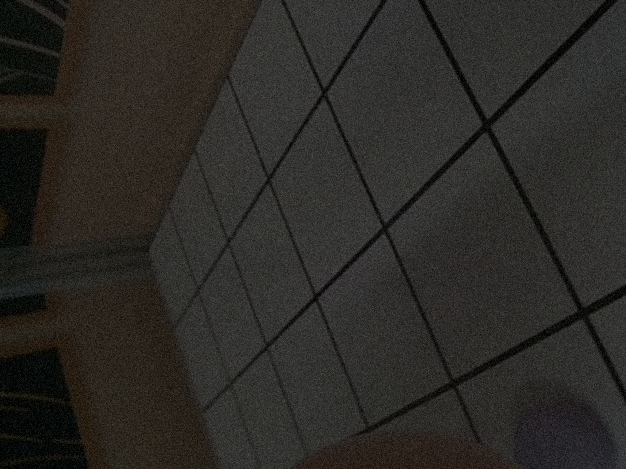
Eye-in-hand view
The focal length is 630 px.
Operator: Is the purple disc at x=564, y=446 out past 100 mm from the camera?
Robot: yes
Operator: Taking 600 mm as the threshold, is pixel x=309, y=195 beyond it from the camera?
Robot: no
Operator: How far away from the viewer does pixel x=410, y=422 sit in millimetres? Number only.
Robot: 378
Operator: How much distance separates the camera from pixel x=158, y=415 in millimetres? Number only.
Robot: 736
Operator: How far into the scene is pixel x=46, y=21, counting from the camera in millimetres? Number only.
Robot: 474
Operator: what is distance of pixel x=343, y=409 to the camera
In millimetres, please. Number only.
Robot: 443
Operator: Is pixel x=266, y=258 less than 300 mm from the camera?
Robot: no
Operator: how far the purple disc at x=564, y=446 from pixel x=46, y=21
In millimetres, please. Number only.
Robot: 433
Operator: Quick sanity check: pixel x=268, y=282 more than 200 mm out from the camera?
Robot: yes
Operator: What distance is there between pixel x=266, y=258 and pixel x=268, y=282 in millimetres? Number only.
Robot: 20
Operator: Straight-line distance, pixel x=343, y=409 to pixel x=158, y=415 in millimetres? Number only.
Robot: 364
